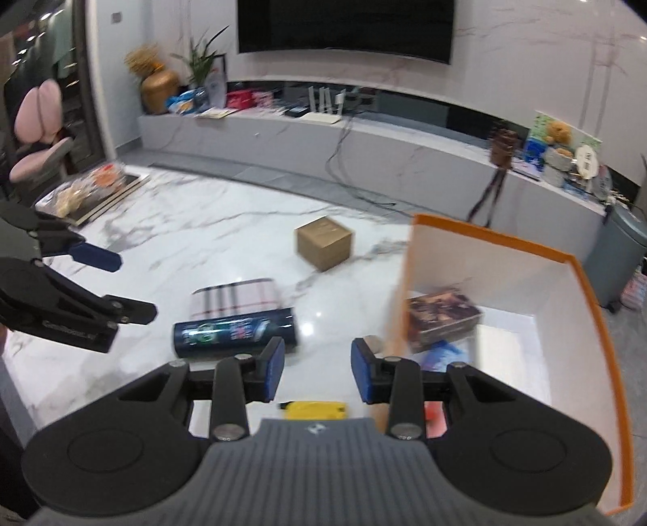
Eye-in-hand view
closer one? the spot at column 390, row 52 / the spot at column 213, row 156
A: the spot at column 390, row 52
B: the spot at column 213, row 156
A: the spot at column 390, row 52
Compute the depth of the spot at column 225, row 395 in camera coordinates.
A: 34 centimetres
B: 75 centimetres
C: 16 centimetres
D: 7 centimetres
D: 7 centimetres
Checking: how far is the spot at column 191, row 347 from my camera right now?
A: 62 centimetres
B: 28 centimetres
B: 28 centimetres
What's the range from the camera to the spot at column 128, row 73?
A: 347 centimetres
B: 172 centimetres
B: 172 centimetres
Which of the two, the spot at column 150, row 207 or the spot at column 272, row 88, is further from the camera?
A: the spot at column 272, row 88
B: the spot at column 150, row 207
A: the spot at column 272, row 88
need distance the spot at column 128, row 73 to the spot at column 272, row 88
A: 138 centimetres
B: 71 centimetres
A: 138 centimetres
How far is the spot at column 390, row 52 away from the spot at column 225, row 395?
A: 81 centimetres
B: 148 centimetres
B: 148 centimetres
